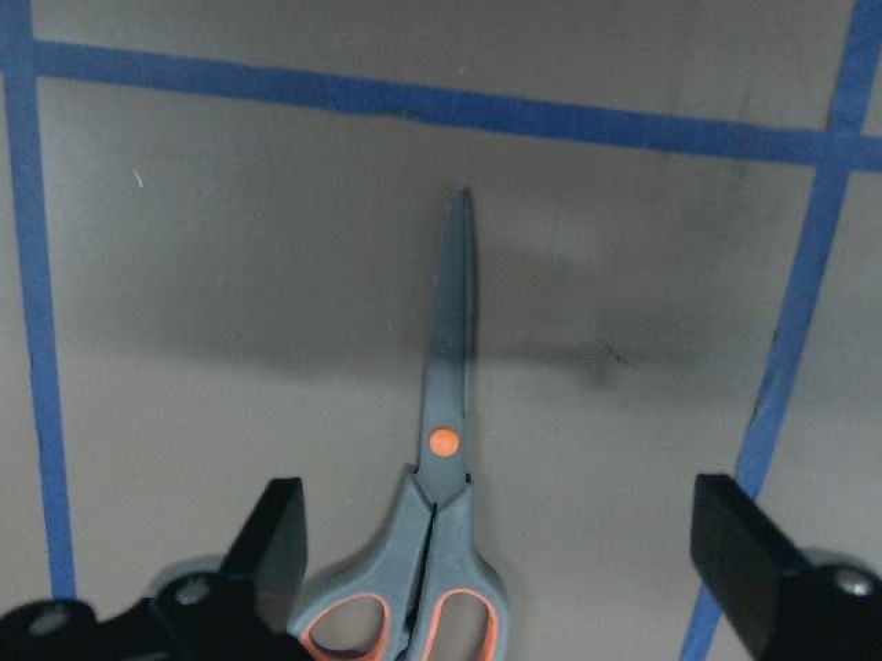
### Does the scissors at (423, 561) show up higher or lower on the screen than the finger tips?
Lower.

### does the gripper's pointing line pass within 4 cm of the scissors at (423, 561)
No.

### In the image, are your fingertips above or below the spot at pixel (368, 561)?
Above.

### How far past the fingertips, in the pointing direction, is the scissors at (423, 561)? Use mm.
53 mm.

